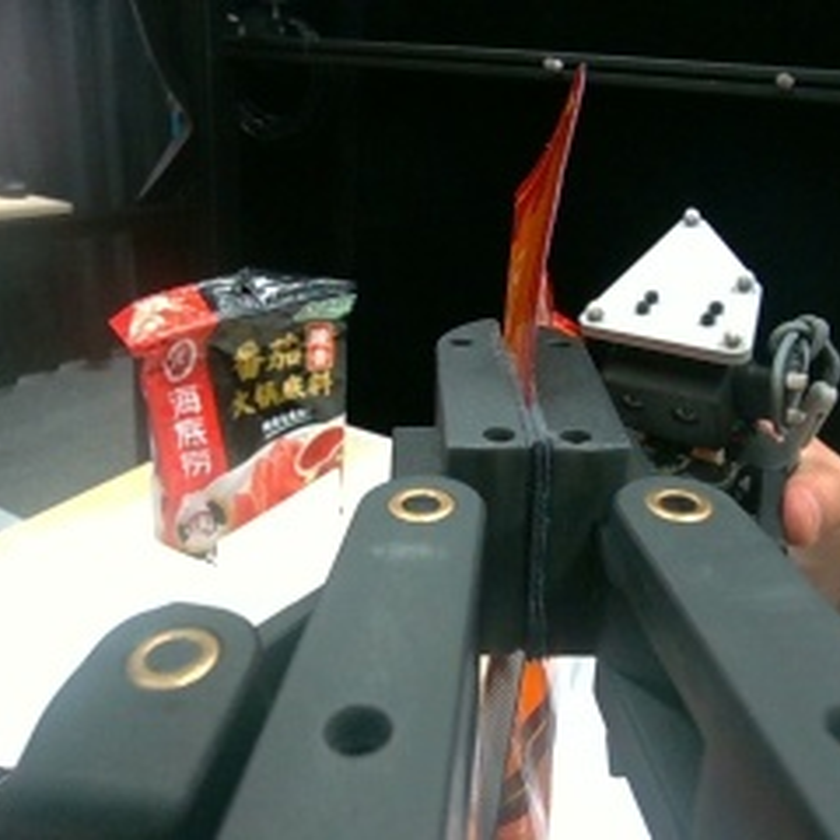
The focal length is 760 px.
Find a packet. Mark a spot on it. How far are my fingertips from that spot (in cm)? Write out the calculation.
Where the fingertips would meet: pixel (488, 387), depth ~ 10.8 cm
Packet: pixel (236, 341), depth ~ 45.3 cm
Forward = object depth - fingertip depth = 45.3 - 10.8 = 34.5 cm
Right of the fingertips ~ -13.5 cm
Down from the fingertips ~ -4.3 cm
Total distance = sqrt(forward**2 + right**2 + down**2) = sqrt(34.5**2 + (-13.5)**2 + (-4.3)**2) = 37.3 cm
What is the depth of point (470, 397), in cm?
10.2
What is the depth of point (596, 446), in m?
0.087
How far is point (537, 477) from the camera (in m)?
0.089
